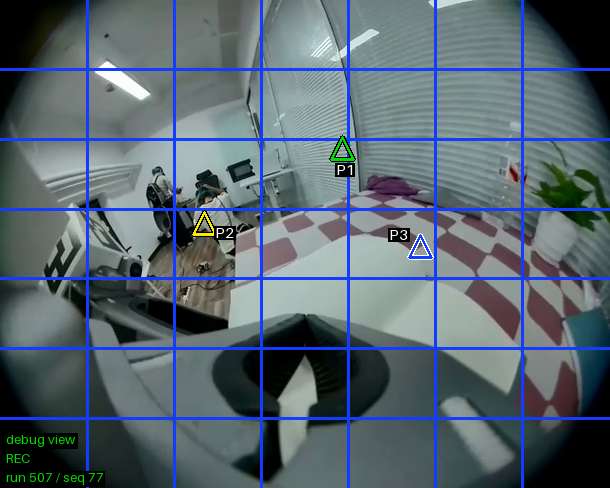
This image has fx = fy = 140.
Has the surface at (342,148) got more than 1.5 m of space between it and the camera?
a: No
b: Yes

a

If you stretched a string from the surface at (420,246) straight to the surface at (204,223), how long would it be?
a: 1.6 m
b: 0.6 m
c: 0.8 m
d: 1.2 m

a

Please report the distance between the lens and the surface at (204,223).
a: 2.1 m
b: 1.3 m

b

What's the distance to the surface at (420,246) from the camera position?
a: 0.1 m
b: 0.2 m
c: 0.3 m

b

